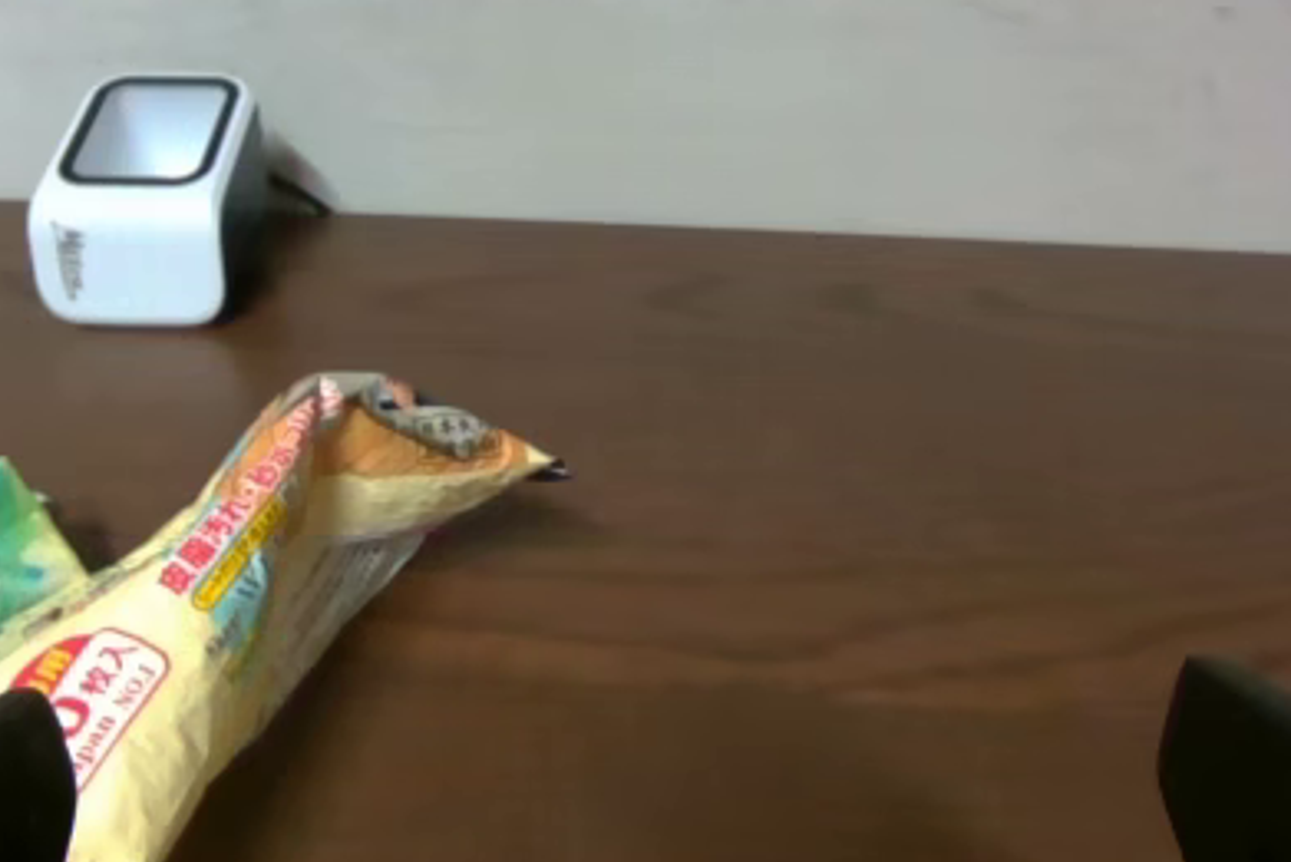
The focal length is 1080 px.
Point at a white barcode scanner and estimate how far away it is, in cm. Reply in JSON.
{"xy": [153, 186], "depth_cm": 47.8}
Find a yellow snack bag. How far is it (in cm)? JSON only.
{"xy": [166, 658], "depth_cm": 23.3}
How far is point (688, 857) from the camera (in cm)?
27.0
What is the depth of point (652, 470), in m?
0.409
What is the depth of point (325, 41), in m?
0.571
